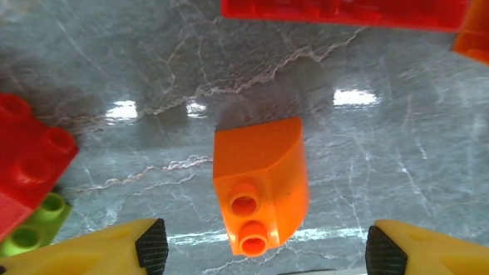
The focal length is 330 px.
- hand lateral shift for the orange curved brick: 0.2 centimetres to the left.
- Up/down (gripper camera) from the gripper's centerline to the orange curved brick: Up.
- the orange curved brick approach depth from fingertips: 0.7 centimetres.
